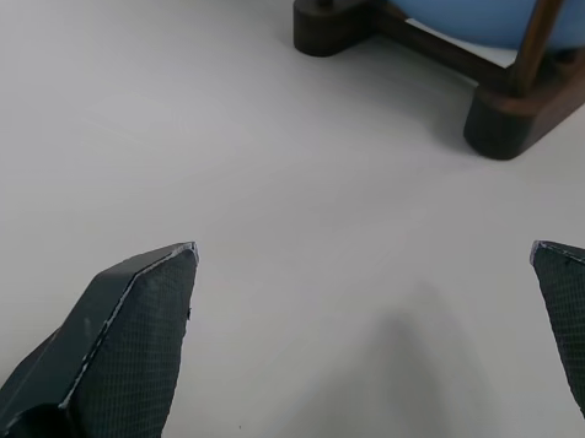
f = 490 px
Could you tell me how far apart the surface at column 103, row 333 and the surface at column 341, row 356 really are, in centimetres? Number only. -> 6.8
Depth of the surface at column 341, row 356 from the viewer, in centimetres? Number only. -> 12.0
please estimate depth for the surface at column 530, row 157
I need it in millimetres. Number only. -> 176
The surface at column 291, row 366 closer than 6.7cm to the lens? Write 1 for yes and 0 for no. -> 0
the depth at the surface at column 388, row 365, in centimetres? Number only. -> 11.9
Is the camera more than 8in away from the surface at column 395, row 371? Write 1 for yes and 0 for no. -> 0
